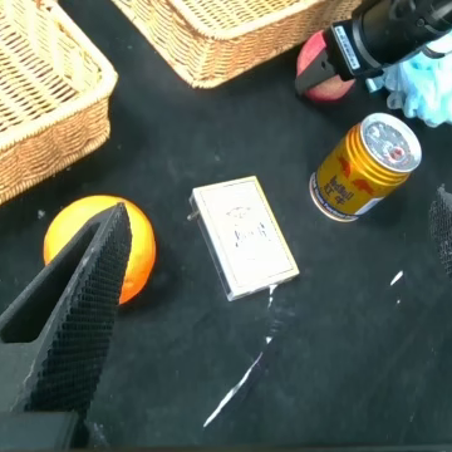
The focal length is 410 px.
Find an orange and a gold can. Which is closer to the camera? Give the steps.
Orange: at (74, 215), depth ≈ 25.0 cm
Gold can: at (368, 167), depth ≈ 33.7 cm
Comparison: 25.0 < 33.7
Closer: orange
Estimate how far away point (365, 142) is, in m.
0.33
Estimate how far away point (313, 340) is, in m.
0.34
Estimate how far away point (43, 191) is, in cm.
31.7
